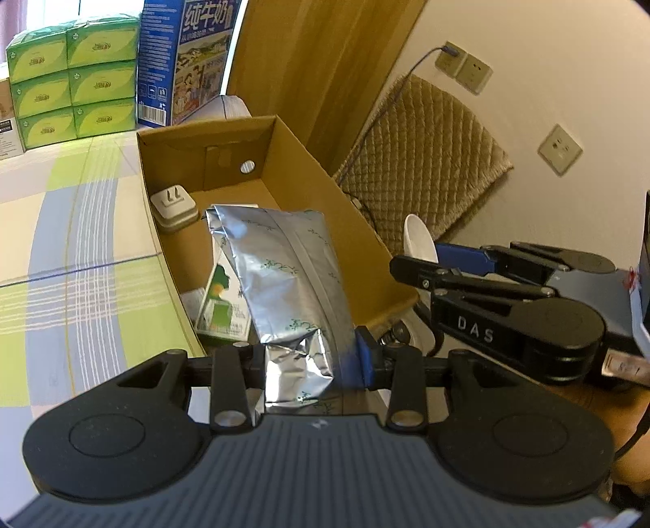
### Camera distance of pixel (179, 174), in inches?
16.1

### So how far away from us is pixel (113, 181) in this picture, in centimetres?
41.6

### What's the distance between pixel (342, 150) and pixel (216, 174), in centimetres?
71.1

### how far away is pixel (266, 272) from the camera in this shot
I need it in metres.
0.122

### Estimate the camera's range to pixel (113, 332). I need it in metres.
0.295

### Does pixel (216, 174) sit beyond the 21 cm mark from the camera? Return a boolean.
true

